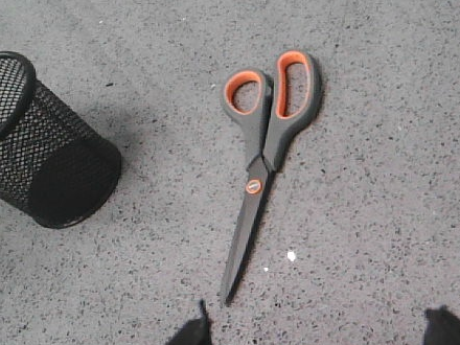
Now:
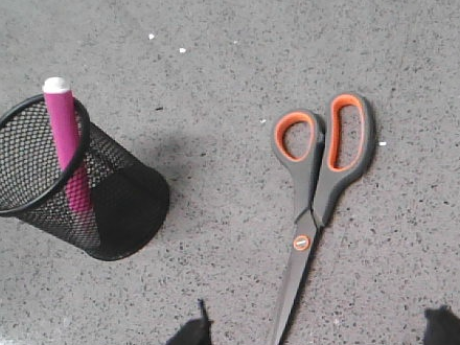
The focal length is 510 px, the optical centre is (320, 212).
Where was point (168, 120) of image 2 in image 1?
[119, 94]
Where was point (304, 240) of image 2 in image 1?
[257, 184]
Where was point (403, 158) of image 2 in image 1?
[348, 104]
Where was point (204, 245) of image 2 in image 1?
[157, 202]
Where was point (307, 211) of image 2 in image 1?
[259, 158]
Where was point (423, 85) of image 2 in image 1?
[365, 39]
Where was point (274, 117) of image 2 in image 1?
[223, 80]
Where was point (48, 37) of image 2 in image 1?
out of view
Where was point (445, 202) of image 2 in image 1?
[390, 138]
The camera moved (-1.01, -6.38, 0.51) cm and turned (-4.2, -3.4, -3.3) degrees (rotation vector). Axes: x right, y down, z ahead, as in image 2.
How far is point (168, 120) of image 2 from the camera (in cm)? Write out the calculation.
In image 1: (119, 94)
Lens distortion: small
With the camera's turn undone = (119, 94) rotated by (4.2, 3.4, 3.3) degrees = (158, 46)
Disparity in y = 46 − 120 = -74 px
Pixels from centre = 46 − 212 = -166 px
Depth = (focal length × move down − pixels from centre × move ahead) ÷ disparity = (510 × (-6.38) − (-166) × 0.51) ÷ (-74) = (-3253.8 − (-84.66)) ÷ (-74) = -3169.14 ÷ (-74) = 42.8 cm
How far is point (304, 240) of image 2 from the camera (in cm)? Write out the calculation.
In image 1: (257, 184)
Lens distortion: small
With the camera's turn undone = (257, 184) rotated by (4.2, 3.4, 3.3) degrees = (290, 144)
Disparity in y = 144 − 240 = -96 px
Pixels from centre = 144 − 212 = -68 px
Depth = (focal length × move down − pixels from centre × move ahead) ÷ disparity = (510 × (-6.38) − (-68) × 0.51) ÷ (-96) = (-3253.8 − (-34.68)) ÷ (-96) = -3219.12 ÷ (-96) = 33.5 cm
